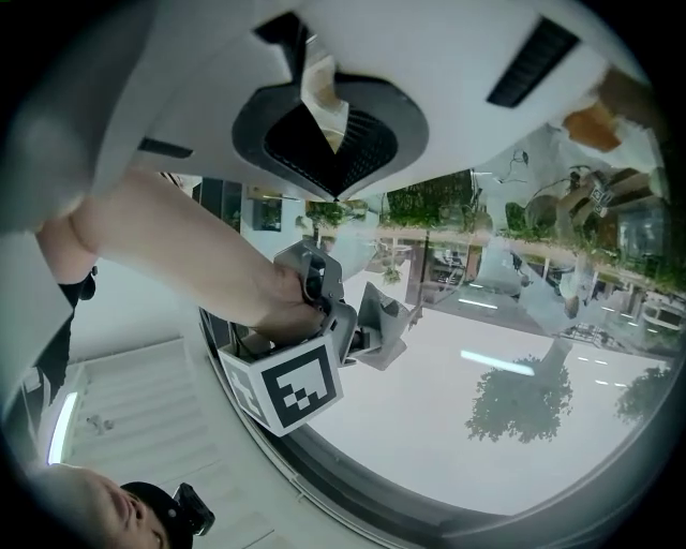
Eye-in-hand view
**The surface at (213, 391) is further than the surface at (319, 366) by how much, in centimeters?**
101.3 cm

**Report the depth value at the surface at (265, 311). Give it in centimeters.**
12.0 cm

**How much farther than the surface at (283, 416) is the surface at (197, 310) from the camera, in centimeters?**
128.7 cm

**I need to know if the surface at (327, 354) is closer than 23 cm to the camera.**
Yes

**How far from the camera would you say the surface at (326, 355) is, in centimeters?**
11.9 cm

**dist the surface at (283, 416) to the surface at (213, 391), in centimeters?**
186.7 cm

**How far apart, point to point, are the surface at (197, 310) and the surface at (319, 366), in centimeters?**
198.7 cm

